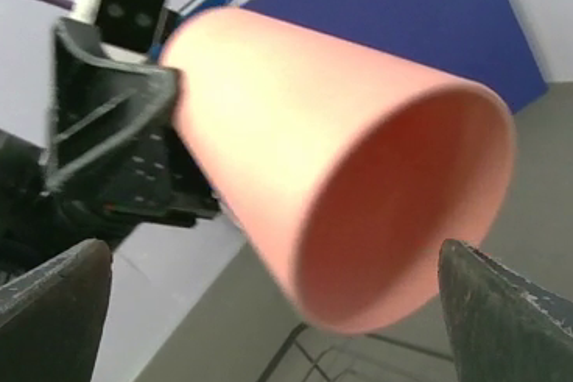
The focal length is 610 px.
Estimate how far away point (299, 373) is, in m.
0.665
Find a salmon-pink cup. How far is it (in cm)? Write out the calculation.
Position in the image: (371, 211)
Edges: (183, 136), (486, 232)
Apparent size = √((486 − 183)² + (232 − 136)²) = 318 px
Real size ≈ 11.3 cm
Distance from the camera = focal length × real size / apparent size = 610 × 11.3 / 318 = 21.7 cm
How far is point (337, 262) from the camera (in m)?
0.208
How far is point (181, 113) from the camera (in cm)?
23.3
